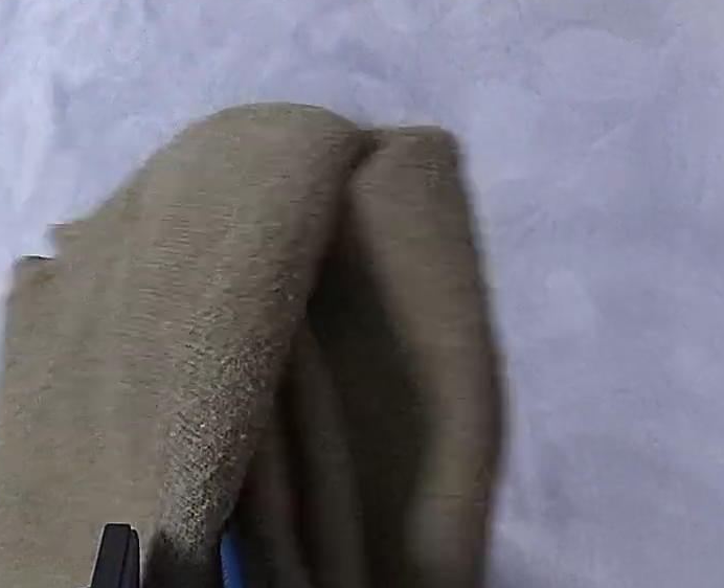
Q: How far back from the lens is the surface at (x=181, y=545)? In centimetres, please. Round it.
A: 11 cm.
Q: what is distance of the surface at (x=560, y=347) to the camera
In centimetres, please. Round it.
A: 13 cm.
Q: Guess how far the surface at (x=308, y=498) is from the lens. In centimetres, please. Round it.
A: 13 cm.
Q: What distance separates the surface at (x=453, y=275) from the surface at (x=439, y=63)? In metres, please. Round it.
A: 0.06 m.
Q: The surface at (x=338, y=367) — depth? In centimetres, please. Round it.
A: 15 cm.
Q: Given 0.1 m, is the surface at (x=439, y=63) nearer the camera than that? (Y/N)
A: N.
